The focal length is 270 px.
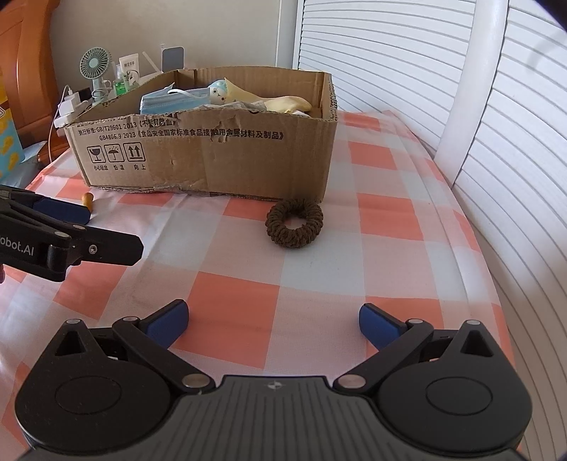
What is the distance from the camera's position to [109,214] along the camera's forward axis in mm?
205

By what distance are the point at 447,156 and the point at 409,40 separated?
236mm

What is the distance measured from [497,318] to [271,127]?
21.8 cm

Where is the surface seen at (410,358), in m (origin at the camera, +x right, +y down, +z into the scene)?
(0.043, 0.037, 0.071)

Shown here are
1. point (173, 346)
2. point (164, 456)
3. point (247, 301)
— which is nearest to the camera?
point (164, 456)

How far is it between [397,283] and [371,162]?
0.162 metres

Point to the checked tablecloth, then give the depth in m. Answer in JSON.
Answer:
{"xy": [234, 294], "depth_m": 0.159}

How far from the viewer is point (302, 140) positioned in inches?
6.78

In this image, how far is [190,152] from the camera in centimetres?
18.9

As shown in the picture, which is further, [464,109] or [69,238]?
[464,109]

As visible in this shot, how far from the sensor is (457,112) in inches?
9.99

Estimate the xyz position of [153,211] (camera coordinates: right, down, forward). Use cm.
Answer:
(-10.4, -2.7, 20.7)

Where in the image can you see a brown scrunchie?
(294,222)

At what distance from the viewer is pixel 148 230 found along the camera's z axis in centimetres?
19.2

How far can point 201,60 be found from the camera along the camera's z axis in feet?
2.446

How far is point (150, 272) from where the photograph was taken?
165 mm

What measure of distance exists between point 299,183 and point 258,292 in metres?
0.089

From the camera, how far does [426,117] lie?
13.83 inches
